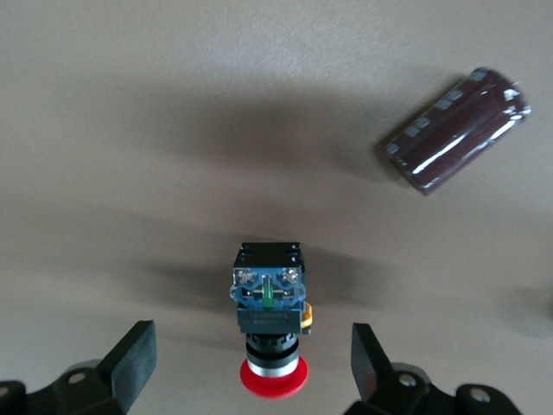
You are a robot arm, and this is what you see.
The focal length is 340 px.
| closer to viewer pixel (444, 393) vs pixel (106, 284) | pixel (444, 393) |
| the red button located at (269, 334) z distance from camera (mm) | 174 |
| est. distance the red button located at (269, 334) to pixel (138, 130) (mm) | 124 |
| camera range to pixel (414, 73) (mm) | 153 |
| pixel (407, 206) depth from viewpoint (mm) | 175 |
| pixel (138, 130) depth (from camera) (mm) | 167 |
